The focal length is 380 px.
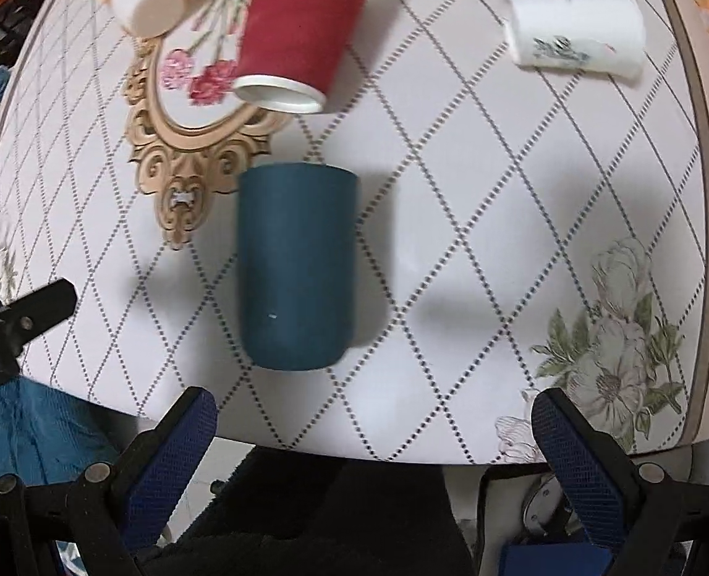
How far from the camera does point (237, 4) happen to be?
10.46 inches

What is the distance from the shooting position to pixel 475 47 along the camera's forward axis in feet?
0.756

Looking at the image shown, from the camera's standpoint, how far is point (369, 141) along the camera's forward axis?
0.805 ft

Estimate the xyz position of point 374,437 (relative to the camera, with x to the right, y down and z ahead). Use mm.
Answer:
(13, 102, 245)

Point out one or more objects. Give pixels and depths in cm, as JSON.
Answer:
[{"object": "red ribbed paper cup", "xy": [302, 26], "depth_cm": 18.8}, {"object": "white printed cup", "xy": [577, 32], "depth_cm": 16.7}, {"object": "dark teal cup", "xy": [297, 270], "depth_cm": 18.7}]

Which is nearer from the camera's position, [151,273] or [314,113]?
[314,113]

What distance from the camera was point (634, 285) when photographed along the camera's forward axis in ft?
0.697

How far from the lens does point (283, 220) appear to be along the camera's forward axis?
185mm

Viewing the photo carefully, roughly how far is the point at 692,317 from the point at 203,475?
1288 millimetres

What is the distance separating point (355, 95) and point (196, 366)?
23.1 centimetres

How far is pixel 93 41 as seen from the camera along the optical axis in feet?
0.994

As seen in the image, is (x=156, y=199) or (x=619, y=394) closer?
(x=619, y=394)

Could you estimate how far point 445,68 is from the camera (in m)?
0.235

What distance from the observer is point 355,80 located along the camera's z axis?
0.809 ft

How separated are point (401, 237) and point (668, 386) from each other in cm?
23.2

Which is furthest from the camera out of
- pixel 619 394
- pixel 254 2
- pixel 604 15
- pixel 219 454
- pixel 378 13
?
pixel 219 454

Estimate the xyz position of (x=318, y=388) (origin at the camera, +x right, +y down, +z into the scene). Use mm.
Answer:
(-25, 68, 252)

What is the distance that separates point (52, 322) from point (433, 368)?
21.9cm
